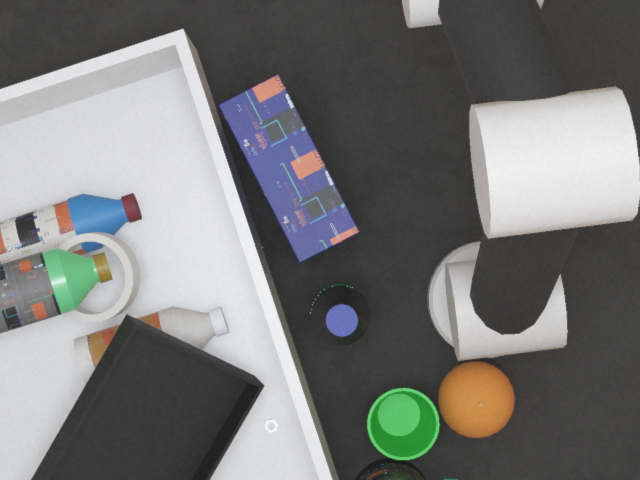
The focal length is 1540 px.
Looking through the camera, the box @ [289, 168] is about 1.45 meters away.
Looking through the camera, the bottle @ [65, 224] is about 1.61 meters away.
Looking through the camera, pixel [167, 122] is about 1.68 meters away.
